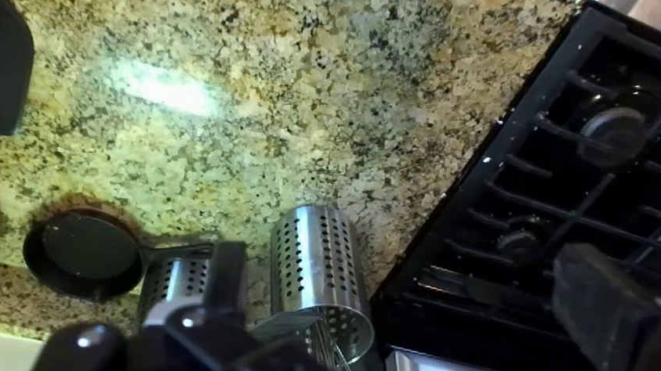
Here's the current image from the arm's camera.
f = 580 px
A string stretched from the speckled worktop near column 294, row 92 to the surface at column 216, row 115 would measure 0.096 meters.
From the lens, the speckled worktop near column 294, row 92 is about 0.665 meters away.
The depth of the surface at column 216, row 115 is 0.672 meters.
